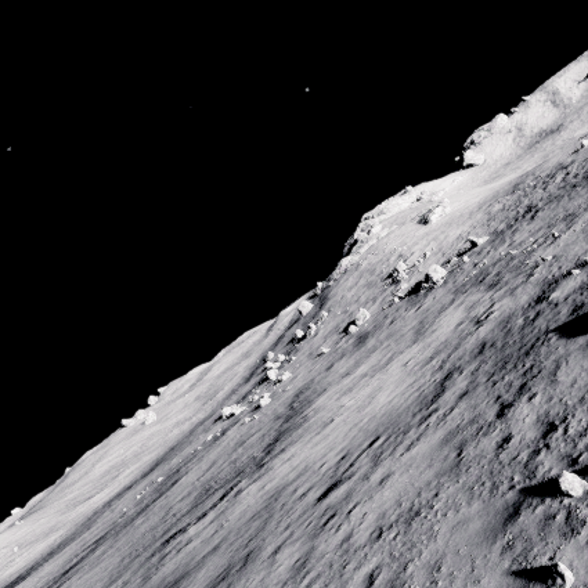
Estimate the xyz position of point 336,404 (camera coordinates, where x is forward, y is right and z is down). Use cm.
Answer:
(2335, 214, 557)

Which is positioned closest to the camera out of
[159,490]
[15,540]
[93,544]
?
[93,544]

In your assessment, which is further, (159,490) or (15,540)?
(15,540)

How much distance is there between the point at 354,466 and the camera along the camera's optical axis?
1422cm

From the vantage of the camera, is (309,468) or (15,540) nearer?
(309,468)

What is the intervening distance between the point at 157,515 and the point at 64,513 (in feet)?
183

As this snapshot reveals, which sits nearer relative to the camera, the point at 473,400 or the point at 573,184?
the point at 473,400

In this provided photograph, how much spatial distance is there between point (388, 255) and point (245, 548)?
6893cm

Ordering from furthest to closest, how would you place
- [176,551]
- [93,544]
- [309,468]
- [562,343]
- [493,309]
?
[93,544], [493,309], [176,551], [309,468], [562,343]

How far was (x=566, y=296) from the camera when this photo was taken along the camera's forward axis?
16.4 meters

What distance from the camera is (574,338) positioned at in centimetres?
1249

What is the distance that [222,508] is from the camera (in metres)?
19.6

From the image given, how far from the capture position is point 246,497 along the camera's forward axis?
18.7 m

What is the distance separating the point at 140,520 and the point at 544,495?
92.6 ft

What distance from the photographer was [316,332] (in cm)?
6691

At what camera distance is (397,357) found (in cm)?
2406

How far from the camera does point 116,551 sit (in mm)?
25537

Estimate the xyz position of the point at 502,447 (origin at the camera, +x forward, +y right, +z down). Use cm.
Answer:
(976, 434, 316)

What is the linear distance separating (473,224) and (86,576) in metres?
52.2

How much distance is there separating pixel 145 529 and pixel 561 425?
24.1 meters

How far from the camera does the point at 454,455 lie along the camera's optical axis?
424 inches

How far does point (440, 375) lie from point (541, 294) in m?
5.44

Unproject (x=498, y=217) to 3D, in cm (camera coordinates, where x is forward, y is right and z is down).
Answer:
(4932, 2254, -856)
